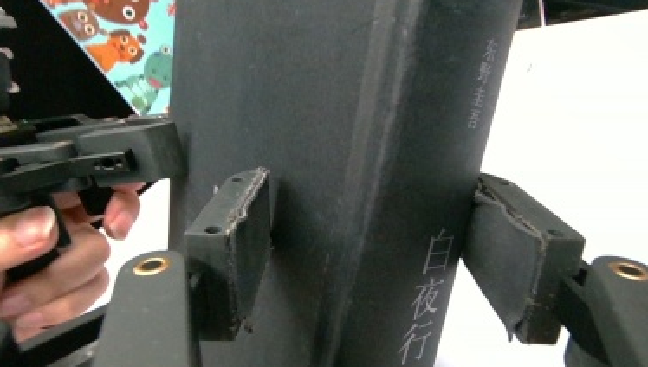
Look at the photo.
The point at x=617, y=111 is at a depth of 24.4 cm.
The point at x=302, y=75 is at a depth of 8.7 cm.
The point at x=201, y=274 is at a depth of 7.1 cm.
The point at x=229, y=44 is at a depth of 12.9 cm.
The point at x=629, y=248 is at a depth of 17.4 cm.
The point at x=534, y=244 is at a depth of 6.9 cm.
The Euclidean distance from the point at x=617, y=111 to the point at x=629, y=248 measures 11.7 cm.
